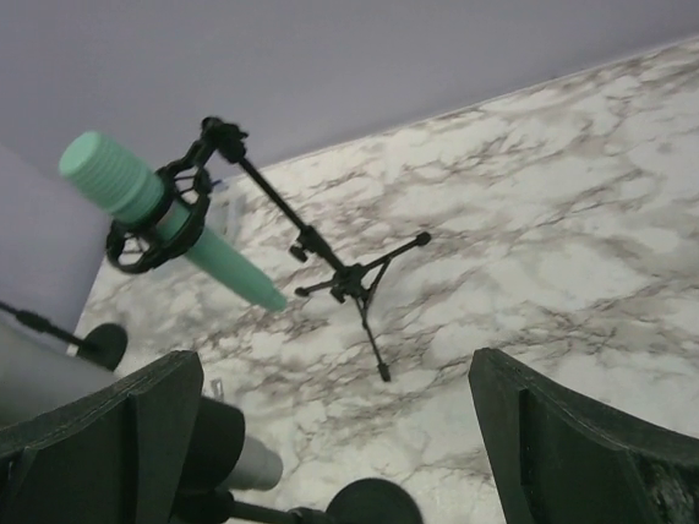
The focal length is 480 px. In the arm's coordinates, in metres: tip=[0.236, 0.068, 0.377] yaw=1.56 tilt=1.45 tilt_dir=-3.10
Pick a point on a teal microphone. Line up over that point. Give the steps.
Teal microphone: at (104, 172)
Going straight down, the gripper lands at: (526, 516)
Gap right in the picture ≈ -0.172 m
Gap up in the picture ≈ 0.171 m
Picture right, in the arm's axes = (cos(yaw), sin(yaw)) = (cos(1.56), sin(1.56)) = (0.011, 1.000)
Picture up, in the arm's axes = (-sin(yaw), cos(yaw)) = (-1.000, 0.011)
Move = gap right * picture right + gap up * picture up = -0.172 * (0.011, 1.000) + 0.171 * (-1.000, 0.011) = (-0.173, -0.170) m
Target = tip + move = (0.236, 0.068) + (-0.173, -0.170) = (0.063, -0.102) m
Length of the move = sqrt((-0.173)^2 + (-0.170)^2) = 0.243 m
Lined up before moving (within 0.02 m)? 0.243 >= 0.02, so no
